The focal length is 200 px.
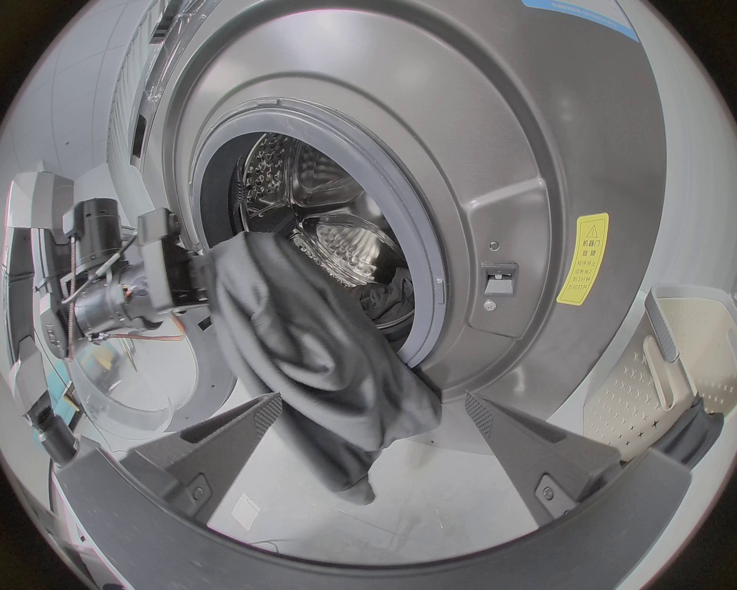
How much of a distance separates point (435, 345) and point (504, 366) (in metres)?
0.06

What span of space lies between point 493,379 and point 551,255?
0.419 ft

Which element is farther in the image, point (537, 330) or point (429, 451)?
point (429, 451)

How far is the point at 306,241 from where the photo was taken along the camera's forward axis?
54.7 centimetres

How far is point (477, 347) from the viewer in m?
0.15

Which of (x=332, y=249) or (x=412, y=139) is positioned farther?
(x=332, y=249)

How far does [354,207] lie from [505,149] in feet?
1.30

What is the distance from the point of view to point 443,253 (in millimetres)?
113

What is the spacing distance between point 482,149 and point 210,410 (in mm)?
573

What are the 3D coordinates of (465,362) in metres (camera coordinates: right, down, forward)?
(0.090, 0.063, 0.171)

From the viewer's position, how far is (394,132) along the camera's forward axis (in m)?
0.08

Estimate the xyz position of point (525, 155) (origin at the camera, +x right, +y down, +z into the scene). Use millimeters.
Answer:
(70, -62, 63)

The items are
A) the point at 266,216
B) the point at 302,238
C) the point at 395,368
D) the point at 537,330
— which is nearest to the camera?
the point at 537,330

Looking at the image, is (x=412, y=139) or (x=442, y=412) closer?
(x=412, y=139)

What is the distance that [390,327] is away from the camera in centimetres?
28.9

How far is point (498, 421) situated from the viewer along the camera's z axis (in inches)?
2.60

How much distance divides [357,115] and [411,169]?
41 millimetres

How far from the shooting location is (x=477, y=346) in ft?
0.50

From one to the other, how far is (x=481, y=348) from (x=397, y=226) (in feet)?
0.40

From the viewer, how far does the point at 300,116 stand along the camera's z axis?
8.7cm

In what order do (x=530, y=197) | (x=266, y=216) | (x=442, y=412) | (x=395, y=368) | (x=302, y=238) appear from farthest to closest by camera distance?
(x=302, y=238) → (x=266, y=216) → (x=442, y=412) → (x=395, y=368) → (x=530, y=197)

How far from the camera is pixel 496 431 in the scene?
2.62 inches

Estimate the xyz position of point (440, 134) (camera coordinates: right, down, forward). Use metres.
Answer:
(0.034, -0.076, 0.076)
